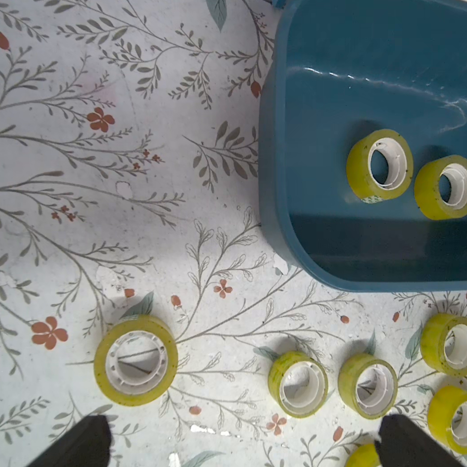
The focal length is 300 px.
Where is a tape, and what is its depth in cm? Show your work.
Location: (385, 141)
Edge pixels: (347, 174), (412, 157)
Apparent span = sqrt((412 - 347)^2 + (174 - 157)^2) = 67 px
Physical span: about 5.1 cm
Distance from the camera = focal length * physical span / apparent span = 300 * 5.1 / 67 = 22.8 cm
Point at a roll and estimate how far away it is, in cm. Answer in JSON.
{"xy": [453, 167], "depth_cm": 25.0}
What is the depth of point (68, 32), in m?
0.183
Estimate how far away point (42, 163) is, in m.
0.180
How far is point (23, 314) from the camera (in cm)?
17.9
